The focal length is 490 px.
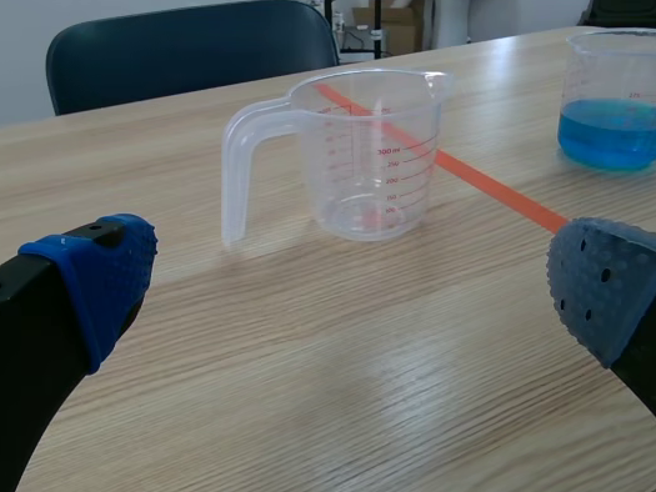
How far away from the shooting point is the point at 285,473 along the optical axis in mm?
184

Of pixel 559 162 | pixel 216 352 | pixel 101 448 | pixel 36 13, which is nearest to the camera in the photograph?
pixel 101 448

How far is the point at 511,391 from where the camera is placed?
21.3cm

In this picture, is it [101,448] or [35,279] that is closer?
[35,279]

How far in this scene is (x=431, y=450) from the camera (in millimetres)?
191

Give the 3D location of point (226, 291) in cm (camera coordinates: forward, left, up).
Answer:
(27.7, 5.8, -2.6)

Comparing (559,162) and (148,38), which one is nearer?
(559,162)

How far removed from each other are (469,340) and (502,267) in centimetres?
6.6

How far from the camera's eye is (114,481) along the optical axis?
0.182 m

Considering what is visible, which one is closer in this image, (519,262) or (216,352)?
(216,352)

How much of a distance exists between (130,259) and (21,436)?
0.037m

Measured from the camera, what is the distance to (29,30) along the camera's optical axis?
1.356 metres

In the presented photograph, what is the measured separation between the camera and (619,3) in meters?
2.251

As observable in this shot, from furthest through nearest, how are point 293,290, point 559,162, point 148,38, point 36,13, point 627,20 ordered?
1. point 627,20
2. point 36,13
3. point 148,38
4. point 559,162
5. point 293,290

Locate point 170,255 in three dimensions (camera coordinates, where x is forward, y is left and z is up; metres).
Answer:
(0.310, 0.101, -0.006)

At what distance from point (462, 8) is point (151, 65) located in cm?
189.1

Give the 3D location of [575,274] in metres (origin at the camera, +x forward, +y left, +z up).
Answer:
(0.096, -0.047, -0.005)

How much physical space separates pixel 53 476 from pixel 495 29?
8.328 feet

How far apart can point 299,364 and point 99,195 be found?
25.1 cm

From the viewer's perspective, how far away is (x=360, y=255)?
0.991ft

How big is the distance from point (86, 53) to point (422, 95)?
1.796 ft

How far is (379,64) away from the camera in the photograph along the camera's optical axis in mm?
691

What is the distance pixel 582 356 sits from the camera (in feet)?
0.749
